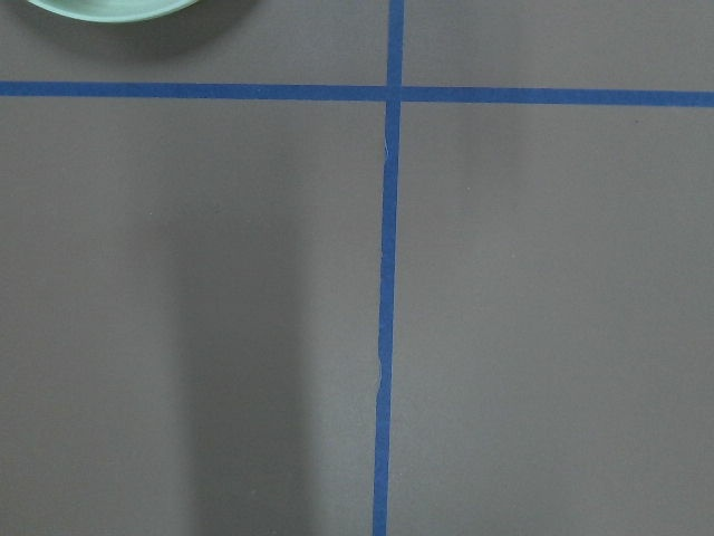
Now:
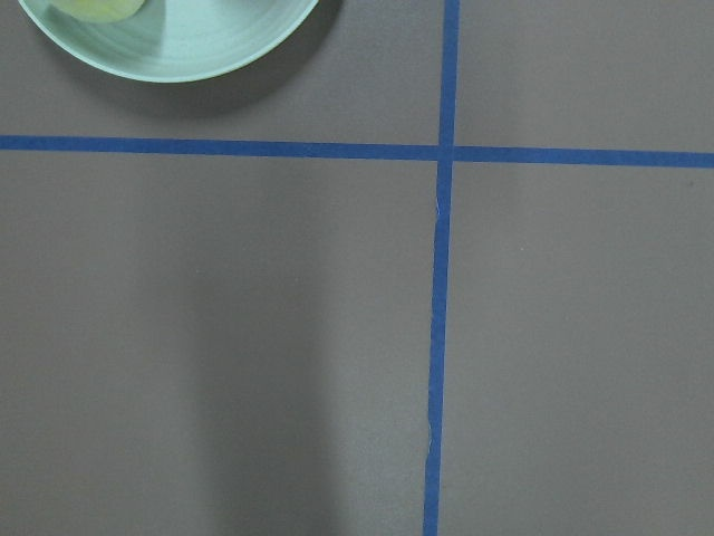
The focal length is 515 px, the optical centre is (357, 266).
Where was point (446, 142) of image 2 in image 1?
[394, 82]
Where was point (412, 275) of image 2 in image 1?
[362, 215]
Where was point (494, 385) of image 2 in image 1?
[443, 322]
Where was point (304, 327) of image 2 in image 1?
[257, 268]
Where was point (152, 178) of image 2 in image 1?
[105, 121]
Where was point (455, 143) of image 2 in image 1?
[403, 83]
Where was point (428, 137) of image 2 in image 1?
[377, 78]
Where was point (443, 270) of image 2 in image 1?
[392, 210]
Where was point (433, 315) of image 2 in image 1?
[383, 254]
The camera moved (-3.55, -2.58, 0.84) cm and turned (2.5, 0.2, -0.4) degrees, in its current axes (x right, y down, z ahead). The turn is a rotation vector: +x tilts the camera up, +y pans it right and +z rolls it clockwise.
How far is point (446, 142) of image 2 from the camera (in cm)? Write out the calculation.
Match in image 1: (394, 82)
Lens distortion: small
Corrected for the turn = (394, 82) rotated by (-2.5, -0.2, 0.4) degrees = (393, 107)
Parallax in x = 393 - 446 = -53 px
Pixels from centre = 393 - 357 = 36 px
Depth = (focal length * move right - pixels from centre * move ahead) / parallax = (515 * (-3.55) - 36 * 0.84) / (-53) = (-1828.25 - 30.24) / (-53) = -1858.49 / (-53) = 35.1 cm
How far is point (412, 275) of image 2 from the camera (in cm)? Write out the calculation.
Match in image 1: (362, 215)
Lens distortion: small
Corrected for the turn = (362, 215) rotated by (-2.5, -0.2, 0.4) degrees = (360, 238)
Parallax in x = 360 - 412 = -52 px
Pixels from centre = 360 - 357 = 3 px
Depth = (focal length * move right - pixels from centre * move ahead) / parallax = (515 * (-3.55) - 3 * 0.84) / (-52) = (-1828.25 - 2.52) / (-52) = -1830.77 / (-52) = 35.2 cm
